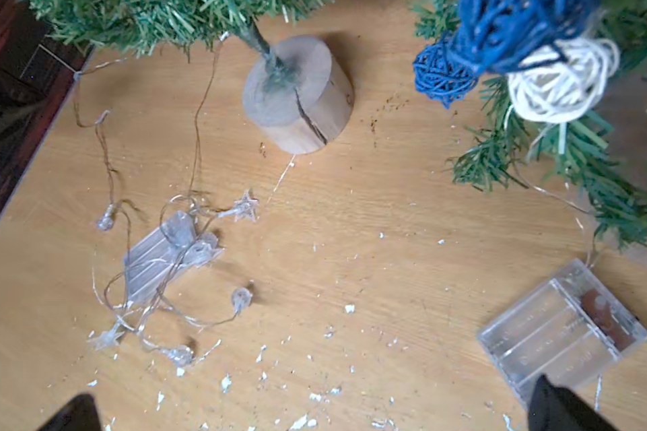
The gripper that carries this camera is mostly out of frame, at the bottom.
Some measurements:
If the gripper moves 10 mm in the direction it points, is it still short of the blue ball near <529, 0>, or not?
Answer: Yes.
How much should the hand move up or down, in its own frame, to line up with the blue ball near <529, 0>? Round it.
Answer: 8 cm up.
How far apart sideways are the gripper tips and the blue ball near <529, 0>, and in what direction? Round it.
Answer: 4 cm to the right.
